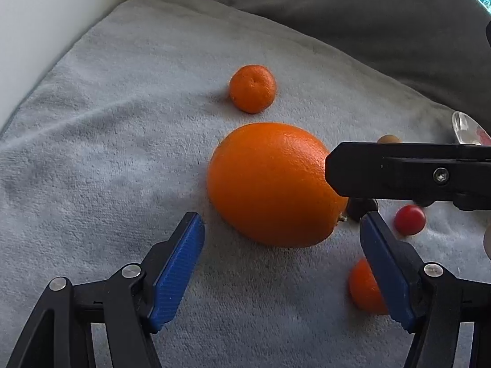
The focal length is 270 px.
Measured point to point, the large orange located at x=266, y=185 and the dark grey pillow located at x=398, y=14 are 34.7 cm apart.
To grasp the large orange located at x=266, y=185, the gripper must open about 6.7 cm.
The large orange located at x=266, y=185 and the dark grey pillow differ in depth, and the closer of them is the large orange.
